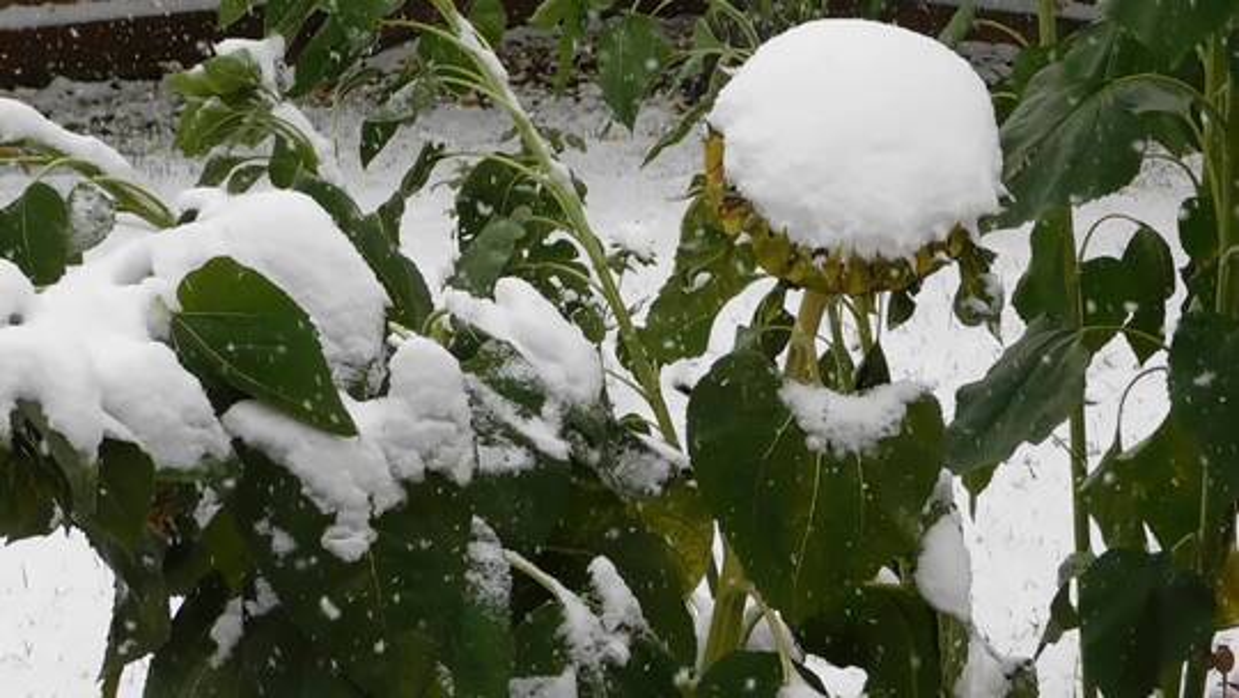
<question>Assess if the cap of snow on flower is at a larger distance from the camera than the plant stem @ [726, 611]. True or false?</question>
<answer>False</answer>
<question>Assess if the large green leaf @ [806, 487] is at a larger distance from the camera than the thick green stem @ [730, 565]. True or false?</question>
<answer>False</answer>
<question>Assess if pixel [17, 134] is at a larger distance from the camera than pixel [228, 276]. True or false?</question>
<answer>True</answer>
<question>Work out how far pixel [198, 292] is from the camera's viewpoint.</question>
<answer>Around 1.57 m</answer>
<question>The plant stem @ [726, 611] from the thick green stem @ [730, 565], distance?</question>
<answer>Around 0.07 m</answer>
<question>Say how far the large green leaf @ [806, 487] is from the cap of snow on flower @ [854, 154].</question>
<answer>Around 0.23 m</answer>
